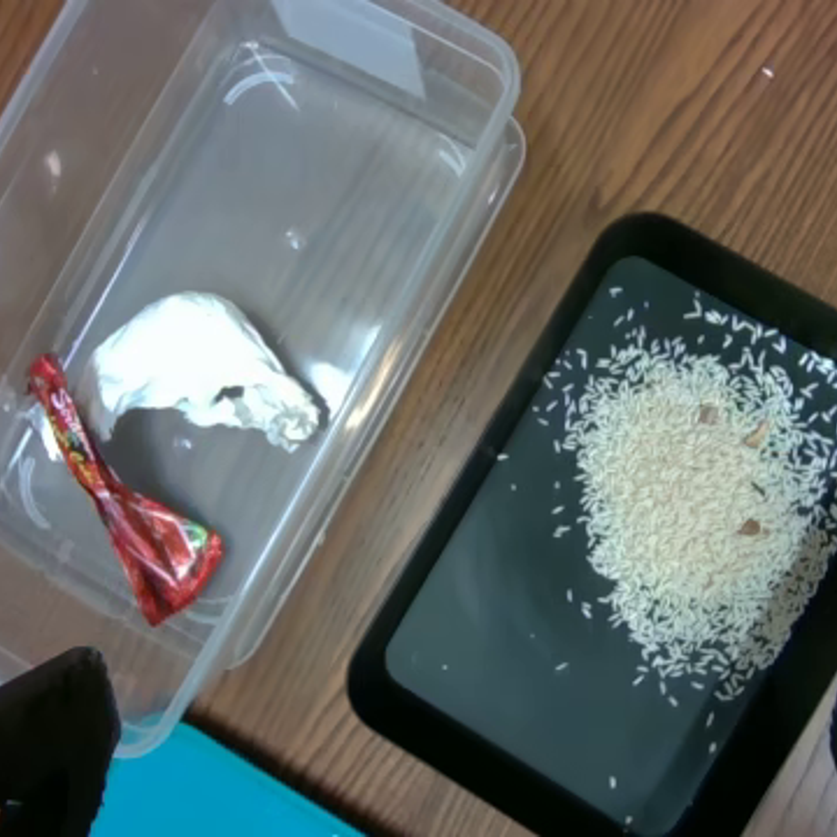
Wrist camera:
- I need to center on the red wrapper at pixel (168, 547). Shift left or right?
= left
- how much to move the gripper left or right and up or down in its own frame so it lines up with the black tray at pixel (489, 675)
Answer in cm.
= right 0.8 and down 20.5
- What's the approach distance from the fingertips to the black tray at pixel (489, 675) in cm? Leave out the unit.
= 21.9
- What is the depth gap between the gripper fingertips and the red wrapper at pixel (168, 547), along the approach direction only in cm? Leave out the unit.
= 23.9
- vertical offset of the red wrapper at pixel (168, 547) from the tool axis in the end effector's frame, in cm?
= down 14.3
